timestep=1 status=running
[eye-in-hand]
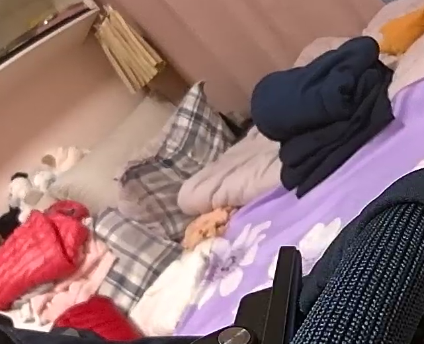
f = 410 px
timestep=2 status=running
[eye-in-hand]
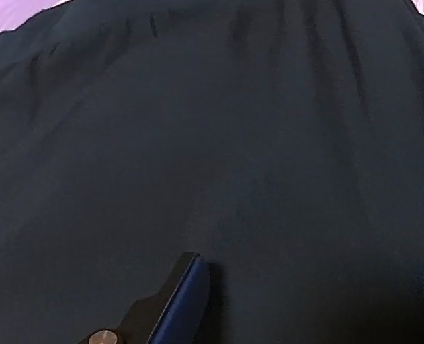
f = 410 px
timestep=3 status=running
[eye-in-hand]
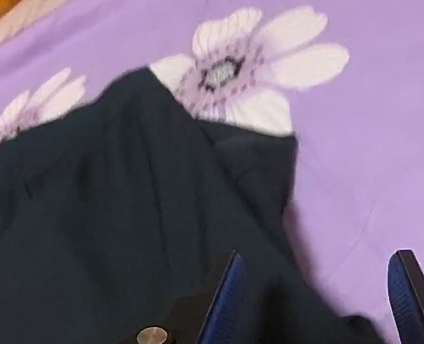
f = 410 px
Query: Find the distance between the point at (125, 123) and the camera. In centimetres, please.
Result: Looks like 31.5 centimeters.
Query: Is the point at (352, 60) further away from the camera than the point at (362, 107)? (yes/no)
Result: yes
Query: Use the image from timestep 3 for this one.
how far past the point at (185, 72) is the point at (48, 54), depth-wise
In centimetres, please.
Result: Something like 21.1 centimeters.
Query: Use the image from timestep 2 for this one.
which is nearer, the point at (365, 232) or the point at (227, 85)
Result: Looks like the point at (365, 232).
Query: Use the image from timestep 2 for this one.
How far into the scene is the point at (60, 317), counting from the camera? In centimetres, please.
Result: About 14.4 centimeters from the camera.
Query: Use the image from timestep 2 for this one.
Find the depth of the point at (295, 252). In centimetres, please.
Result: 12.2 centimeters.
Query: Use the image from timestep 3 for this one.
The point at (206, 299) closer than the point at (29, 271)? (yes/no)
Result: yes
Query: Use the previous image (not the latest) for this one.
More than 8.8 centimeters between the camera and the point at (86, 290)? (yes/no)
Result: yes
